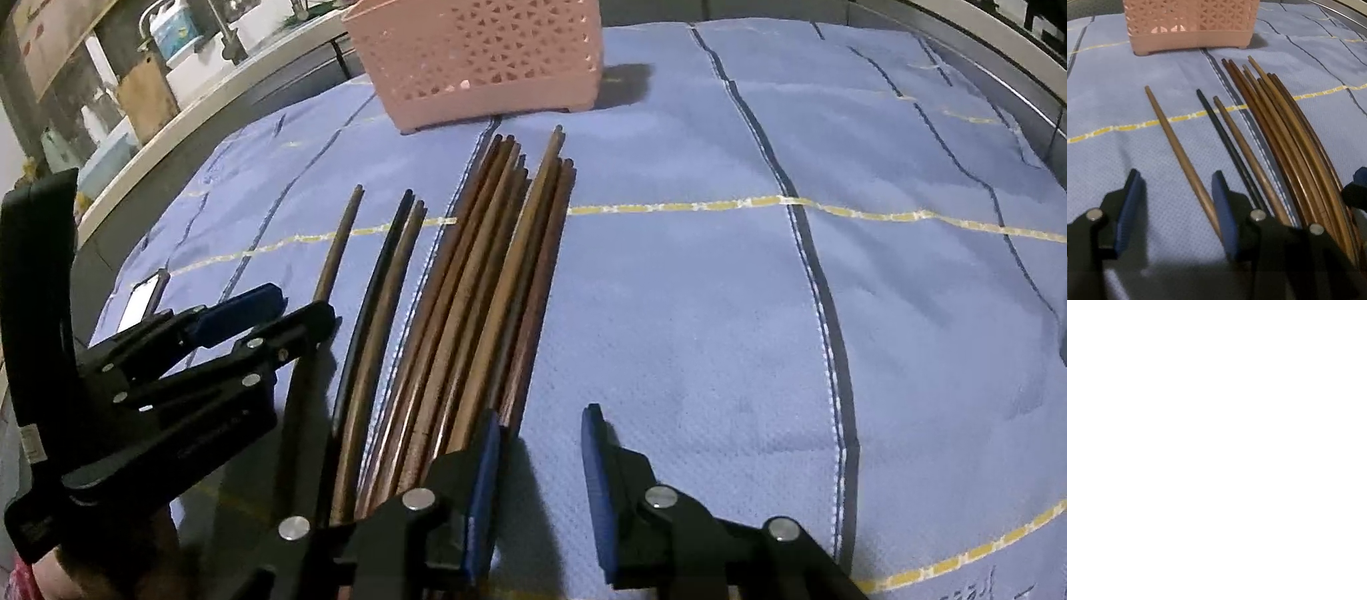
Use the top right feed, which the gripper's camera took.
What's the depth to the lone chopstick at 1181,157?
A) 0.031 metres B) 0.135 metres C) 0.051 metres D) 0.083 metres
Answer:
B) 0.135 metres
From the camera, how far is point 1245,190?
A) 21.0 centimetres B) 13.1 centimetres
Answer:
B) 13.1 centimetres
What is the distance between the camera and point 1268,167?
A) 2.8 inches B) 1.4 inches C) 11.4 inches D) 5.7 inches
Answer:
D) 5.7 inches
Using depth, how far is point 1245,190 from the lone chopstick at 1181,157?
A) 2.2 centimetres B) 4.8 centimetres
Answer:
B) 4.8 centimetres
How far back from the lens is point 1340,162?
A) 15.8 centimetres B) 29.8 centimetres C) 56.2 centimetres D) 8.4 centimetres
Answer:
A) 15.8 centimetres
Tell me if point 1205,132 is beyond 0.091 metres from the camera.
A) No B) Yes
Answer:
B) Yes
